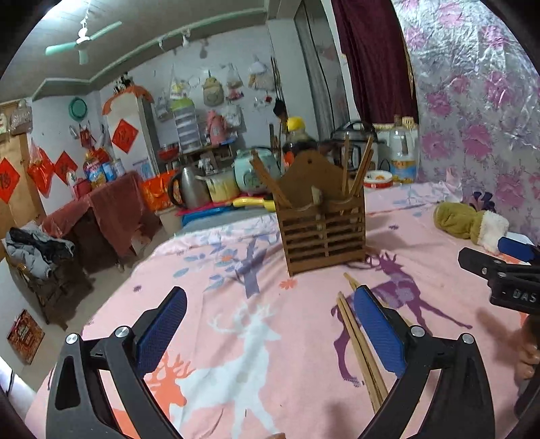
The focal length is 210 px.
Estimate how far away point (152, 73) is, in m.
1.758
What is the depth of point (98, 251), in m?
1.828
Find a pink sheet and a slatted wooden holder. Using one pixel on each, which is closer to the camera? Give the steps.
Pink sheet: pixel (259, 359), depth ~ 20.3 cm
Slatted wooden holder: pixel (323, 230), depth ~ 32.6 cm
Comparison: 20.3 < 32.6
Answer: pink sheet
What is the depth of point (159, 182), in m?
1.809
